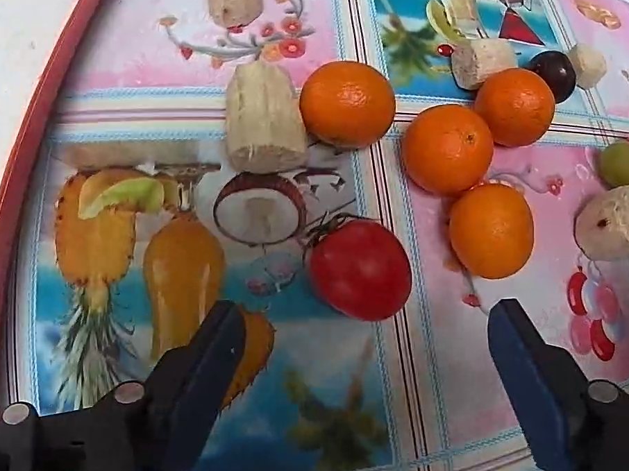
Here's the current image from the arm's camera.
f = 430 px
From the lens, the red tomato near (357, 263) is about 12.9 cm away.
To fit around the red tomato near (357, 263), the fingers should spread 3.5 cm.
